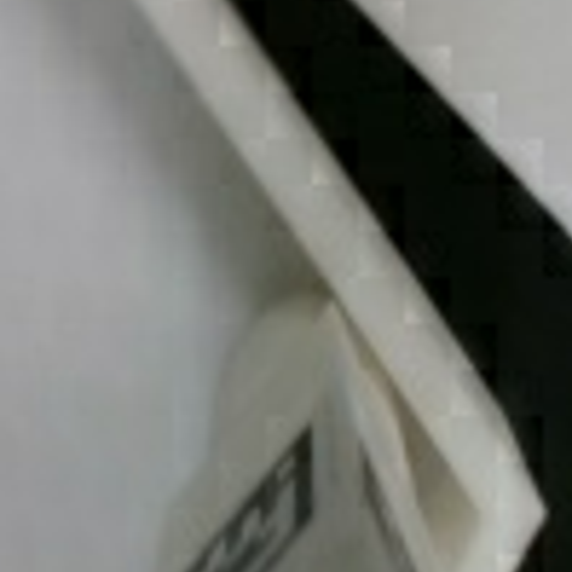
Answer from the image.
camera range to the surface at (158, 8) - 5.4 in
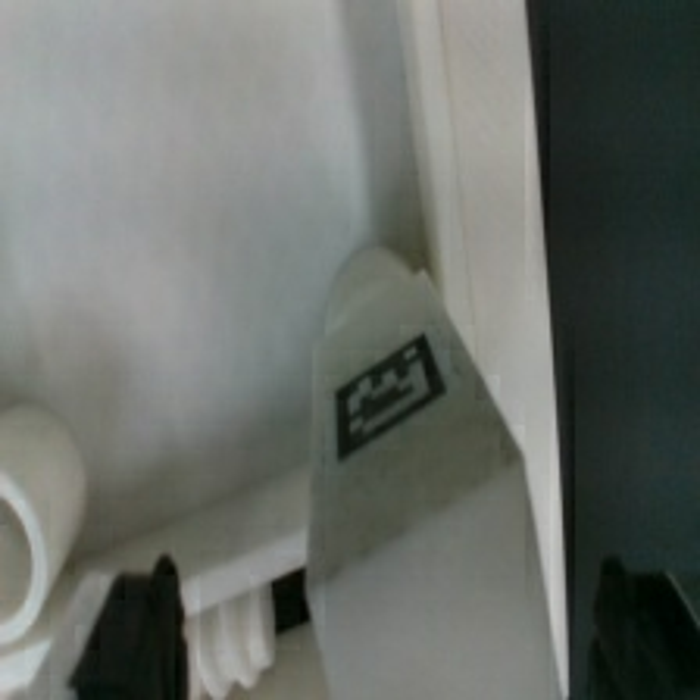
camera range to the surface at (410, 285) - 4.9 in
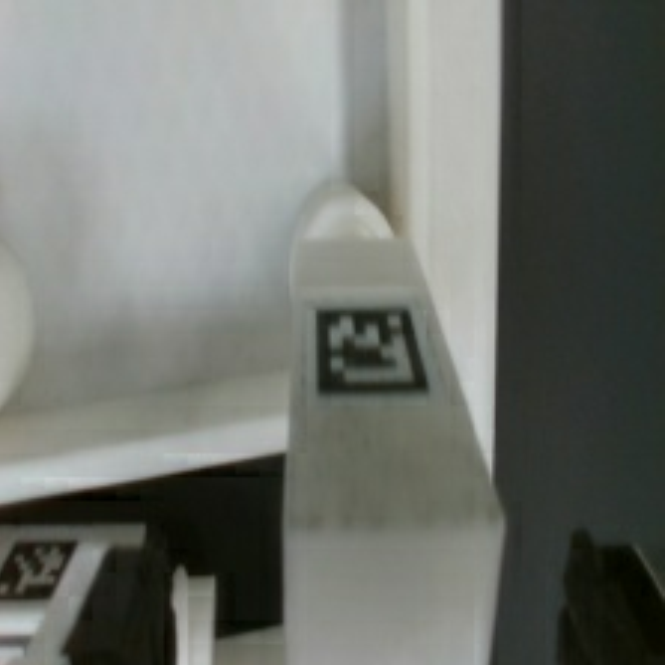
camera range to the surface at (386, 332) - 3.6 in
